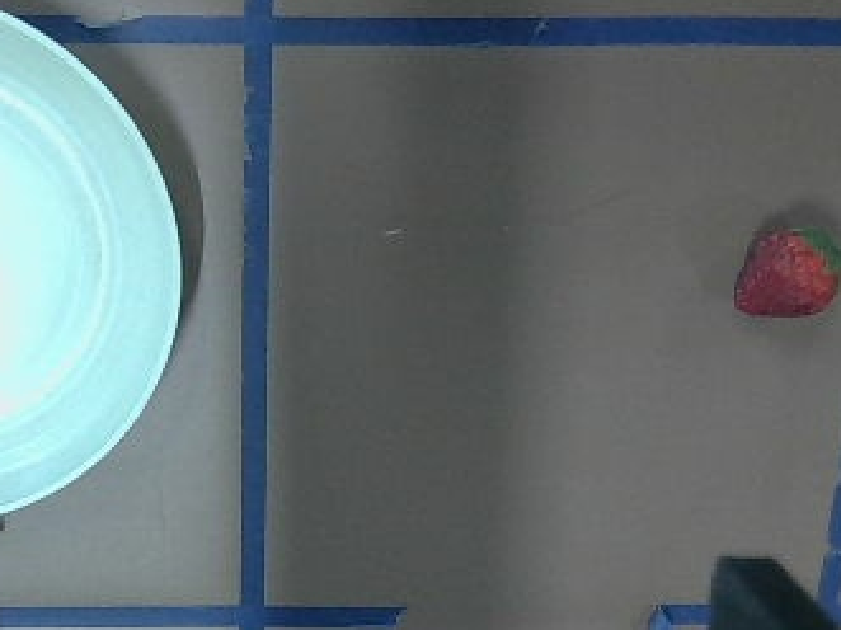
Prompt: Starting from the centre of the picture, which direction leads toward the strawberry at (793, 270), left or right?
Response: Right

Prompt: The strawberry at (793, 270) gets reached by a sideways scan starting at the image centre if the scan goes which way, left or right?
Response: Right

